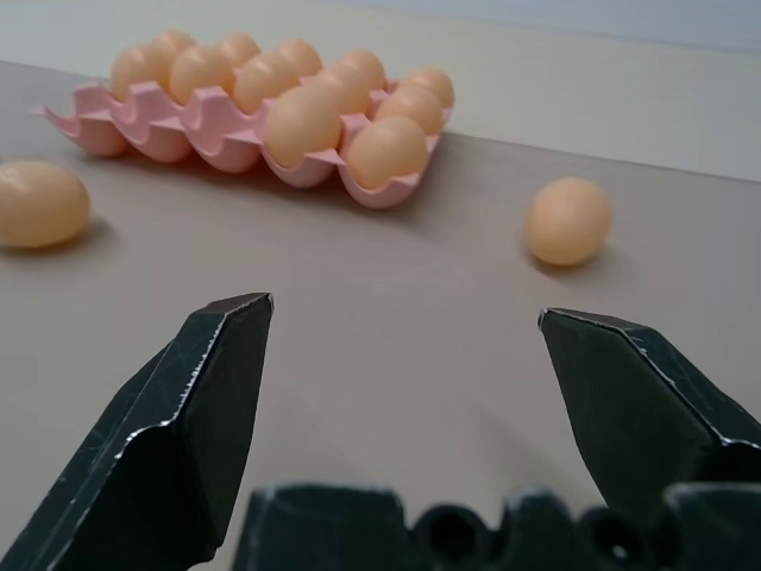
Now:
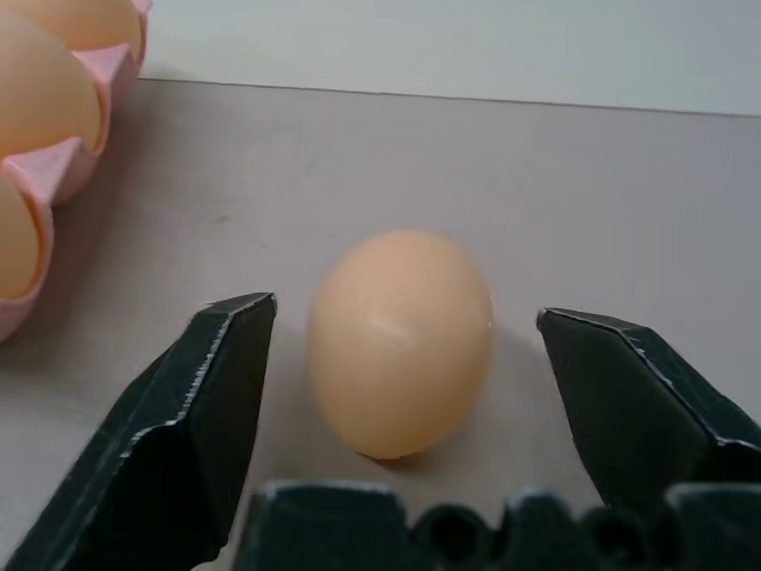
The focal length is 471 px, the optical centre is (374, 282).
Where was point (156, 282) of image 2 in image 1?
[447, 201]
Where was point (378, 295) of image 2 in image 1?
[558, 192]
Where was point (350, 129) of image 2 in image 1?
[545, 161]
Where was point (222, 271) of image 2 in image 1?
[477, 203]
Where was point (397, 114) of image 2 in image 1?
[574, 158]
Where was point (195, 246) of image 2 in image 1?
[464, 193]
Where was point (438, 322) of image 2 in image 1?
[582, 205]
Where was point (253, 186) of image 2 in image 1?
[492, 176]
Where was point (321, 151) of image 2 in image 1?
[528, 168]
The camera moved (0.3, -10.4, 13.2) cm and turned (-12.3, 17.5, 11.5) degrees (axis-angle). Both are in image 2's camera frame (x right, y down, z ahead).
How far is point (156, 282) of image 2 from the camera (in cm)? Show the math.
In image 1: (447, 201)
Lens distortion: small
Corrected for the turn = (447, 201) rotated by (12.3, -17.5, -11.5) degrees = (273, 91)
Disparity in y = 91 - 282 = -191 px
Pixels from centre = 91 - 282 = -191 px
Depth = (focal length * move down - pixels from centre * move ahead) / disparity = (471 * (-10.4) - (-191) * 13.2) / (-191) = (-4898.4 - (-2521.2)) / (-191) = -2377.2 / (-191) = 12.4 cm
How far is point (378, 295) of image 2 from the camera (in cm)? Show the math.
In image 1: (558, 192)
Lens distortion: small
Corrected for the turn = (558, 192) rotated by (12.3, -17.5, -11.5) degrees = (382, 69)
Disparity in y = 69 - 295 = -226 px
Pixels from centre = 69 - 282 = -213 px
Depth = (focal length * move down - pixels from centre * move ahead) / disparity = (471 * (-10.4) - (-213) * 13.2) / (-226) = (-4898.4 - (-2811.6)) / (-226) = -2086.8 / (-226) = 9.2 cm
